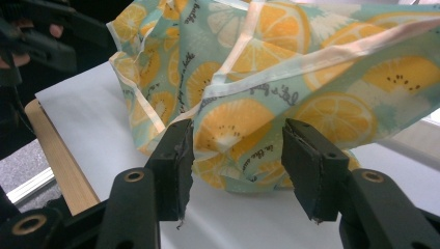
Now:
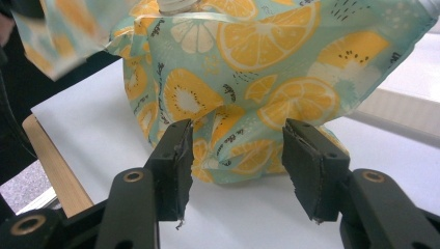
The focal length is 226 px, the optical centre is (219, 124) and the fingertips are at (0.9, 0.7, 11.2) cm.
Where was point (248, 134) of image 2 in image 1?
[278, 151]
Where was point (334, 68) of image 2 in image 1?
[378, 91]
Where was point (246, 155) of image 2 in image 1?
[271, 171]
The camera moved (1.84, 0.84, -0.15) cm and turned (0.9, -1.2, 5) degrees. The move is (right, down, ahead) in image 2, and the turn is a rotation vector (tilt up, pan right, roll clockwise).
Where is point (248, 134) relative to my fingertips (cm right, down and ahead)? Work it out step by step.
Match in image 1: (278, 151)
Lens distortion: small
Without the rotation = (278, 151) rotated by (-0.9, 1.2, -5) degrees = (285, 149)
Disparity in x = 285 - 248 = 37 px
Pixels from centre = 285 - 219 = 66 px
Depth = (focal length * move right - pixels from centre * move ahead) / disparity = (226 * 1.84 - 66 * (-0.15)) / 37 = (415.84 - (-9.9)) / 37 = 425.74 / 37 = 11.5 cm
Right of the camera = (x - centre x) * depth / focal length = (248 - 219) * 11.5 / 226 = 1.5 cm
Down from the camera = (y - centre y) * depth / focal length = (134 - 124) * 11.5 / 226 = 0.5 cm
Offset = (right, down, depth) - fingertips = (1.5, 0.5, 11.5) - (0.9, 0.7, 11.2) = (0.6, -0.2, 0.3) cm
Between the fingers? yes
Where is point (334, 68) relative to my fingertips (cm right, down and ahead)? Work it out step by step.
Match in image 1: (378, 91)
Lens distortion: small
Without the rotation = (378, 91) rotated by (-0.9, 1.2, -5) degrees = (381, 80)
Disparity in x = 381 - 334 = 47 px
Pixels from centre = 381 - 219 = 162 px
Depth = (focal length * move right - pixels from centre * move ahead) / disparity = (226 * 1.84 - 162 * (-0.15)) / 47 = (415.84 - (-24.3)) / 47 = 440.14 / 47 = 9.4 cm
Right of the camera = (x - centre x) * depth / focal length = (334 - 219) * 9.4 / 226 = 4.8 cm
Down from the camera = (y - centre y) * depth / focal length = (68 - 124) * 9.4 / 226 = -2.3 cm
Offset = (right, down, depth) - fingertips = (4.8, -2.3, 9.4) - (0.9, 0.7, 11.2) = (3.9, -3.0, -1.8) cm
Between the fingers? no
